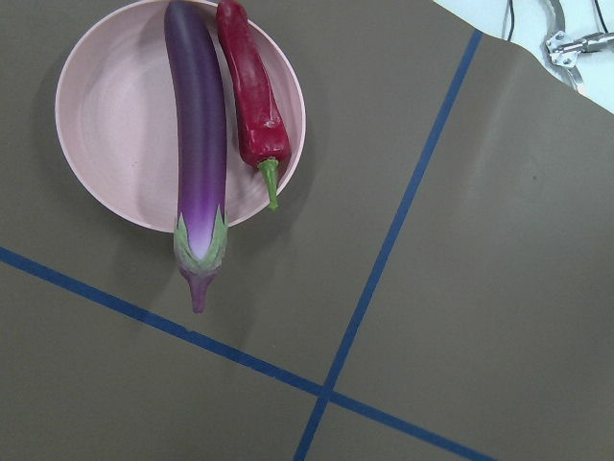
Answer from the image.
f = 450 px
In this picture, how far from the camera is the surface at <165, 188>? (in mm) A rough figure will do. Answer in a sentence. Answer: Along the camera's viewing axis, the surface at <165, 188> is 383 mm out.
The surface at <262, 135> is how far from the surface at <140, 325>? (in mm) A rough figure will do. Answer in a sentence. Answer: A straight line from the surface at <140, 325> to the surface at <262, 135> would be 189 mm long.
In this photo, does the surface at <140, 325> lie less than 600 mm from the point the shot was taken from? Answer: yes
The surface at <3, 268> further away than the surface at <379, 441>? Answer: no
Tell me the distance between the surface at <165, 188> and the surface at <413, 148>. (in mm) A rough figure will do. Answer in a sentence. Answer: The surface at <413, 148> lies at a distance from the surface at <165, 188> of about 238 mm.
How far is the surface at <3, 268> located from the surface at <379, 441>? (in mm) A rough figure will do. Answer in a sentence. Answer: distance from the surface at <3, 268> to the surface at <379, 441> is roughly 355 mm
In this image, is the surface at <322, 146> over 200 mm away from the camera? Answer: yes
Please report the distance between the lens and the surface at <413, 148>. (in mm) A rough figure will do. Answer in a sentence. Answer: The distance from the camera to the surface at <413, 148> is 438 mm.
